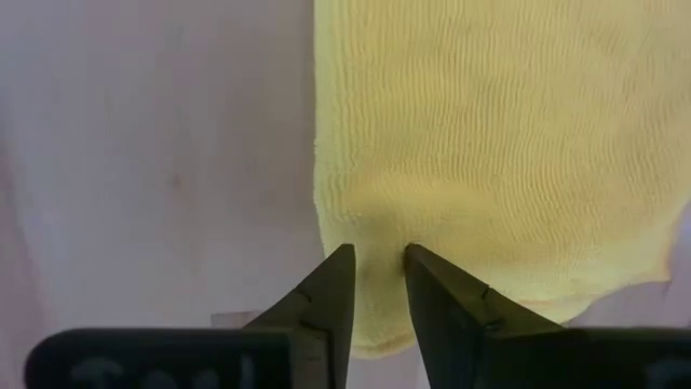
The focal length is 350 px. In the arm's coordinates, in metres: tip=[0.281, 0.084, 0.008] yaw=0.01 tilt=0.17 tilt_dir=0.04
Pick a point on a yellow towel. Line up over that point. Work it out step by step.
Yellow towel: pixel (378, 231)
Spot straight below the gripper: (372, 240)
Gap right in the image ~ 0.002 m
Gap up in the image ~ 0.003 m
Image right, in the arm's axes = (cos(yaw), sin(yaw)) = (cos(0.01), sin(0.01)) = (1.000, 0.010)
Image up, in the arm's axes = (-sin(yaw), cos(yaw)) = (-0.010, 1.000)
Move = gap right * image right + gap up * image up = 0.002 * (1.000, 0.010) + 0.003 * (-0.010, 1.000) = (0.002, 0.003) m
Goal = tip + move = (0.281, 0.084) + (0.002, 0.003) = (0.283, 0.087) m
Distance to move = sqrt(0.002**2 + 0.003**2) = 0.004 m
Lined up before moving (within 0.02 m)? 0.004 < 0.02, so yes
